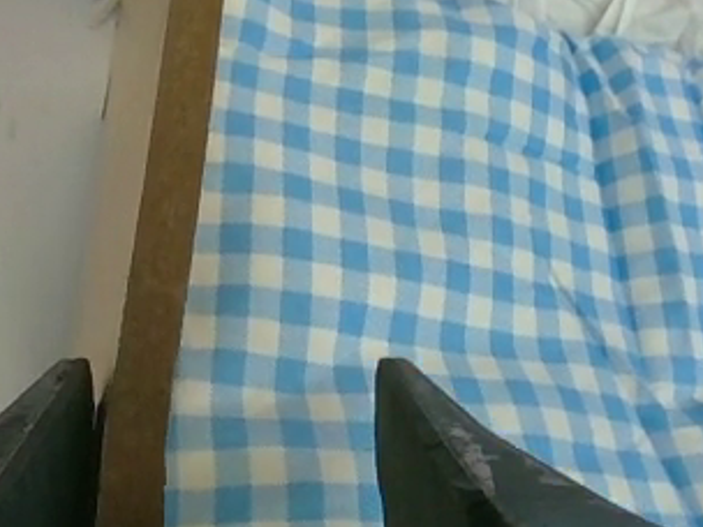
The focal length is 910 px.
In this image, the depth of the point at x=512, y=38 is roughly 41.1 centimetres.
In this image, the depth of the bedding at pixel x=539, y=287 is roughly 37.8 centimetres.
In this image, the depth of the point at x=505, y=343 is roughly 36.1 centimetres.
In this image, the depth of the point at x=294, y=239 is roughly 34.4 centimetres.
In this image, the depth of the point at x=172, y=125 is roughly 11.7 centimetres.
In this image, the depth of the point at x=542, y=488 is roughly 9.4 centimetres.
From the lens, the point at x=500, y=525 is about 8.3 centimetres away.
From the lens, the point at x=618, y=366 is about 37.9 centimetres away.
